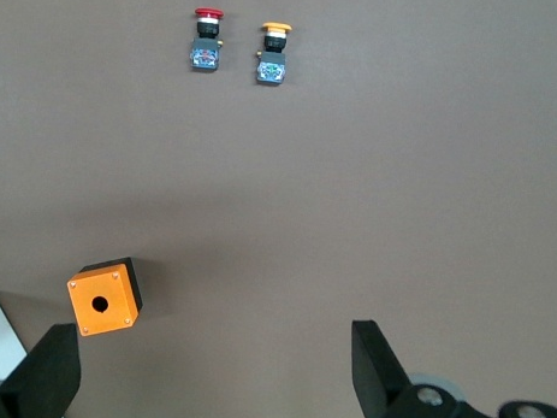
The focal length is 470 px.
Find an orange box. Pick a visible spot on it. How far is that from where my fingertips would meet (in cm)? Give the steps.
Where the fingertips would meet: pixel (215, 330), depth ~ 16.4 cm
Orange box: pixel (105, 296), depth ~ 61.0 cm
Forward = object depth - fingertip depth = 61.0 - 16.4 = 44.6 cm
Right of the fingertips ~ -17.4 cm
Down from the fingertips ~ 11.9 cm
Total distance = sqrt(forward**2 + right**2 + down**2) = sqrt(44.6**2 + (-17.4)**2 + 11.9**2) = 49.3 cm
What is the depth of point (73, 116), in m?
0.649
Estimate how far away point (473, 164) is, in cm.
65.2
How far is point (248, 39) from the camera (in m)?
0.637
